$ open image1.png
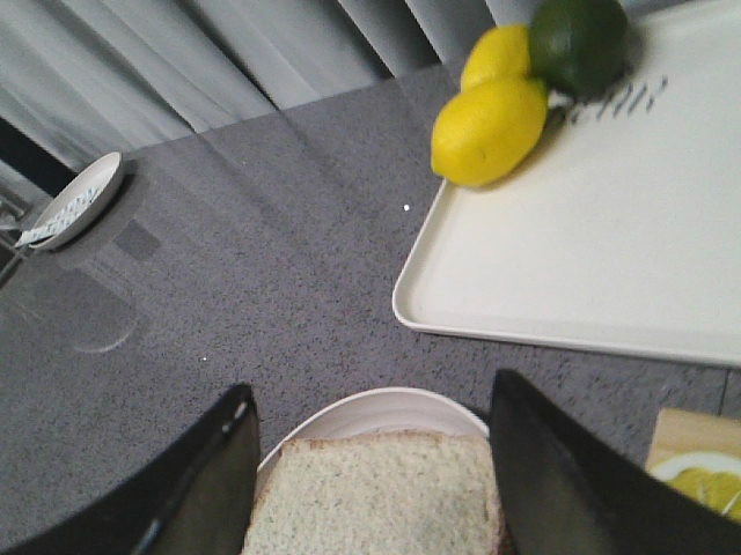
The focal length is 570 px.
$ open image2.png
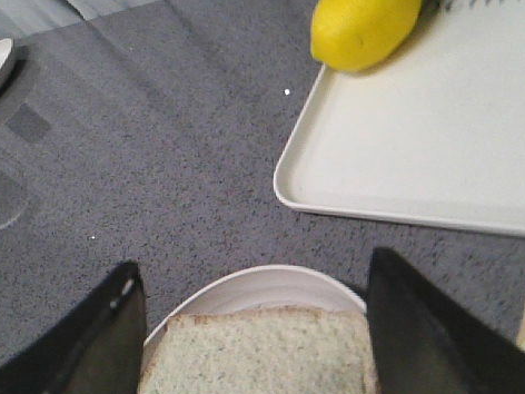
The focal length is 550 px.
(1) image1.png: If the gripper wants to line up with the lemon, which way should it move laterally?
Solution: right
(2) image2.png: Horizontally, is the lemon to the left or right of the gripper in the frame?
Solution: right
